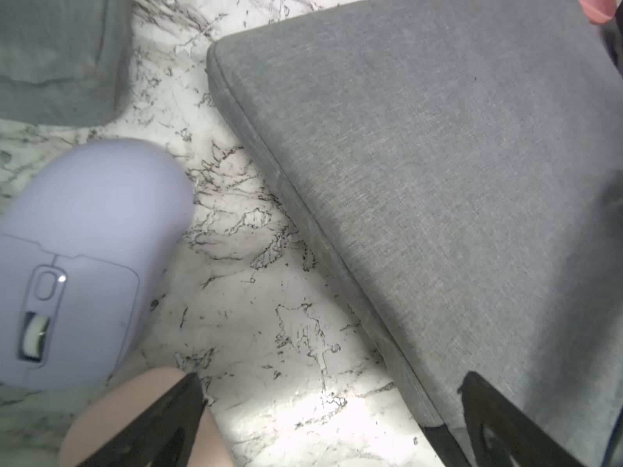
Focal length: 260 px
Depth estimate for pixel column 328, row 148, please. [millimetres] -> 132
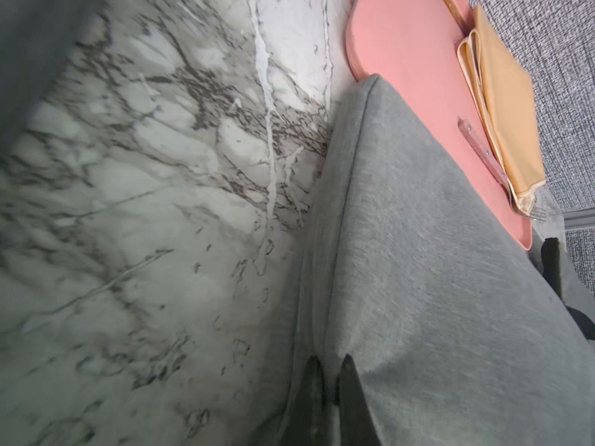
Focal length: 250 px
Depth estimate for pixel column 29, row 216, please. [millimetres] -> 83
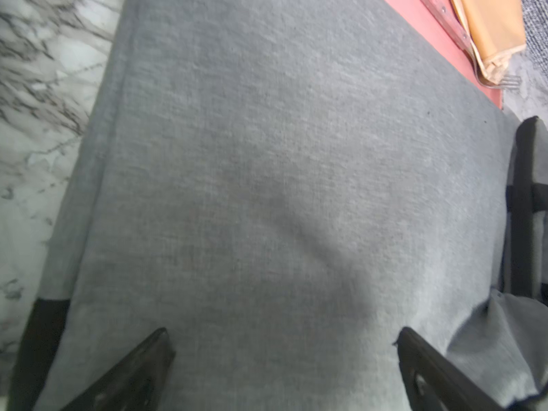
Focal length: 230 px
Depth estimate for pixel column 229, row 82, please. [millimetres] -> 117
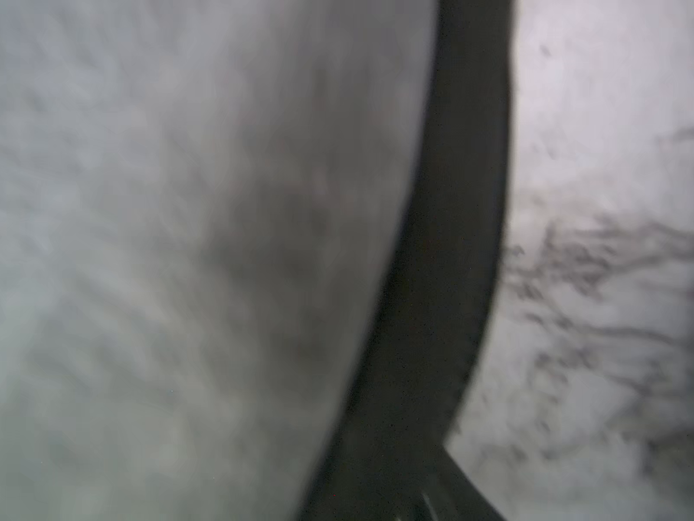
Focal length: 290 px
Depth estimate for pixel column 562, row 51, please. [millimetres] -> 89
